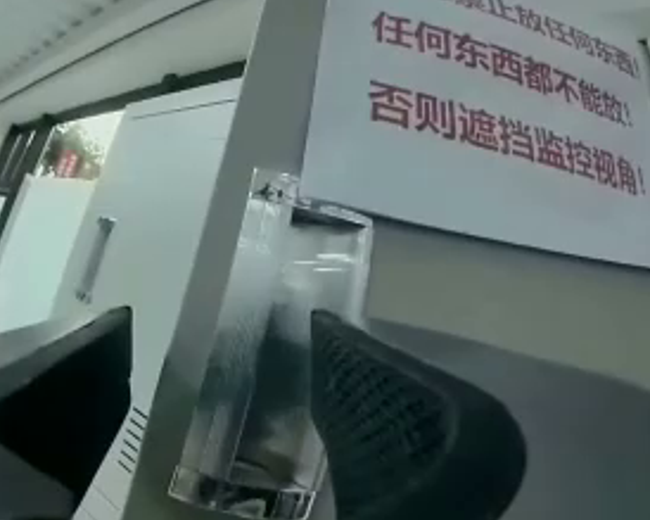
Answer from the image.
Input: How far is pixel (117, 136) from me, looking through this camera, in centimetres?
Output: 41.9 centimetres
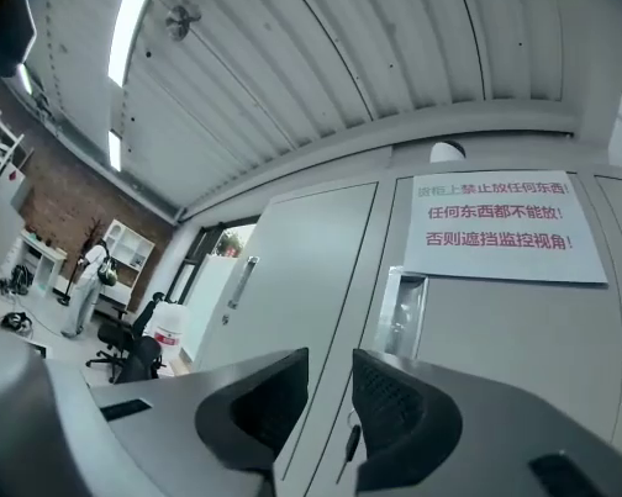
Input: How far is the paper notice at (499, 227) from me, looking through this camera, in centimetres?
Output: 13.7 centimetres
